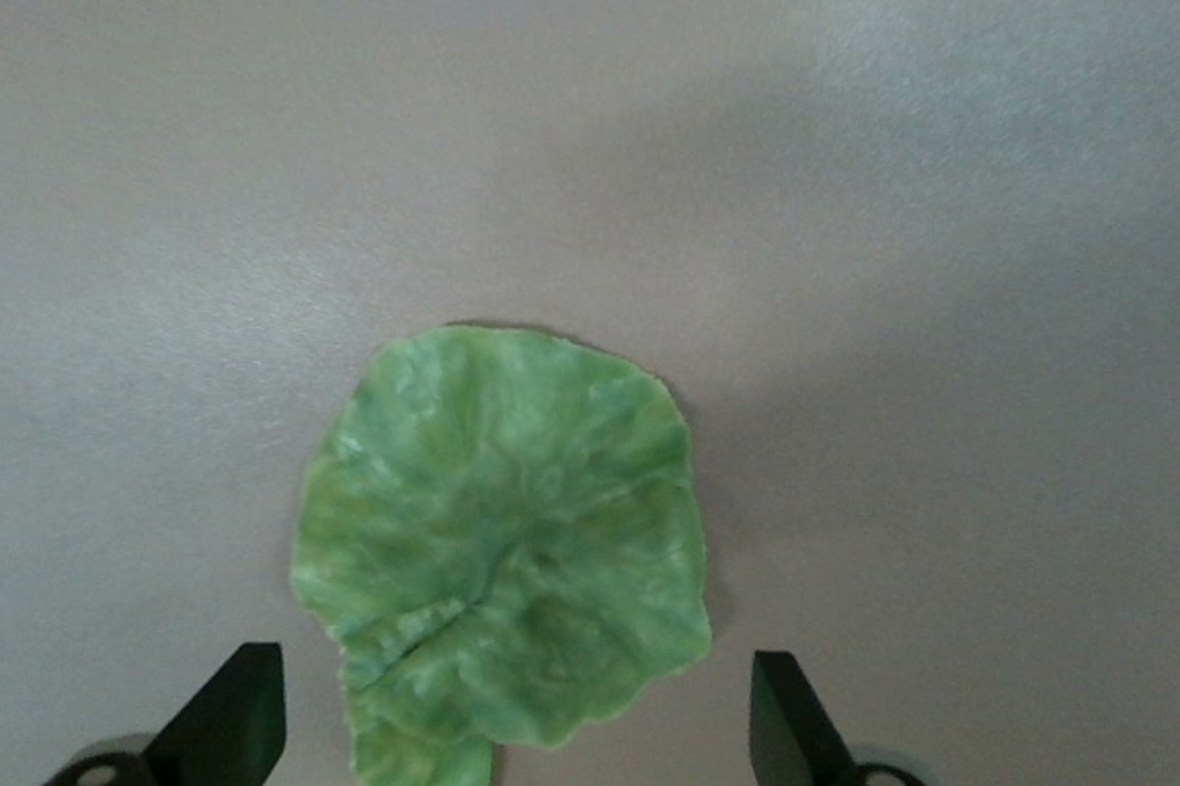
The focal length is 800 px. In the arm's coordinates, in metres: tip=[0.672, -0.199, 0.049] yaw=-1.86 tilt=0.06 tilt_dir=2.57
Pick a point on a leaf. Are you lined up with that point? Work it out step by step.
Leaf: pixel (501, 544)
Where the gripper would land: (532, 602)
Offset right in the image ~ -0.008 m
Offset up in the image ~ 0.015 m
Image right, in the arm's axes = (cos(yaw), sin(yaw)) = (cos(-1.86), sin(-1.86)) = (-0.285, -0.958)
Image up, in the arm's axes = (-sin(yaw), cos(yaw)) = (0.958, -0.285)
Move = offset right * image right + offset up * image up = -0.008 * (-0.285, -0.958) + 0.015 * (0.958, -0.285) = (0.017, 0.003) m
New position = tip + move = (0.672, -0.199) + (0.017, 0.003) = (0.689, -0.196) m
Length of the move = sqrt(0.017**2 + 0.003**2) = 0.017 m
Lined up (within 0.02 m)? 0.017 < 0.02, so yes
